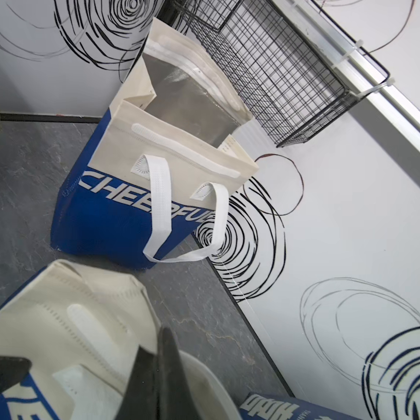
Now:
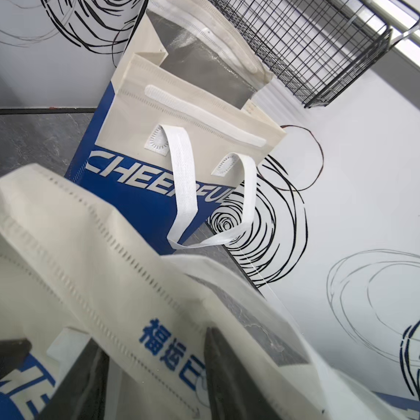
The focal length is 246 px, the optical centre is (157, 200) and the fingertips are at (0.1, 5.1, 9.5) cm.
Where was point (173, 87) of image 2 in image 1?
[155, 126]
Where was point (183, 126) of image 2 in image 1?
[165, 156]
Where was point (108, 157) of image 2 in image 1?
[98, 177]
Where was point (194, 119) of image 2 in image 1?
[174, 152]
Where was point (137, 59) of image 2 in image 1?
[125, 104]
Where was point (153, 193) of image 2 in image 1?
[138, 210]
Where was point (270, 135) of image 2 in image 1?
[244, 169]
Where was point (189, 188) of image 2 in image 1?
[165, 211]
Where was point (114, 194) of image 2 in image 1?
[102, 208]
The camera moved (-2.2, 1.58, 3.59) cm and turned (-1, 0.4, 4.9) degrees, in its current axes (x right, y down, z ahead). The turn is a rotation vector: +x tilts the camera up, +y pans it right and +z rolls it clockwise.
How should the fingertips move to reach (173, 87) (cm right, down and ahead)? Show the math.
Same point in image 1: (155, 126)
Lens distortion: small
With the camera's turn undone = (155, 126) rotated by (1, -0.4, -4.9) degrees = (147, 122)
Parallax in y = 122 - 87 = 35 px
Pixels from centre = 122 - 200 = -78 px
Depth = (focal length × move down - pixels from centre × move ahead) / parallax = (246 × 1.58 - (-78) × 3.59) / 35 = (388.68 - (-280.02)) / 35 = 668.7 / 35 = 19.1 cm
Right of the camera ≈ 1.3 cm
Down from the camera ≈ -8.2 cm
Offset = (right, down, depth) - fingertips = (1.3, -8.2, 19.1) - (0.1, 5.1, 9.5) = (1.2, -13.3, 9.6) cm
Between the fingers? no
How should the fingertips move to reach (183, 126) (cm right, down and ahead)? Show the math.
Same point in image 1: (165, 156)
Lens distortion: small
With the camera's turn undone = (165, 156) rotated by (1, -0.4, -4.9) degrees = (159, 151)
Parallax in y = 151 - 126 = 25 px
Pixels from centre = 151 - 200 = -49 px
Depth = (focal length × move down - pixels from centre × move ahead) / parallax = (246 × 1.58 - (-49) × 3.59) / 25 = (388.68 - (-175.91)) / 25 = 564.59 / 25 = 22.6 cm
Right of the camera ≈ 2.5 cm
Down from the camera ≈ -6.4 cm
Offset = (right, down, depth) - fingertips = (2.5, -6.4, 22.6) - (0.1, 5.1, 9.5) = (2.4, -11.5, 13.1) cm
Between the fingers? no
